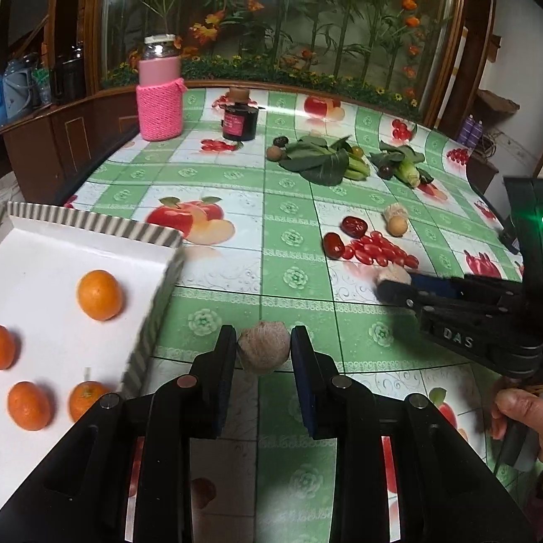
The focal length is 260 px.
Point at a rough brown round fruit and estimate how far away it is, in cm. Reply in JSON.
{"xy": [263, 350], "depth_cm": 11.1}
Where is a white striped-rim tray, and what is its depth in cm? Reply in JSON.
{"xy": [97, 228], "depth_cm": 17.8}
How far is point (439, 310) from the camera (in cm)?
12.7
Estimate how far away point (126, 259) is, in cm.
19.2
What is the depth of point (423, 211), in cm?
32.6
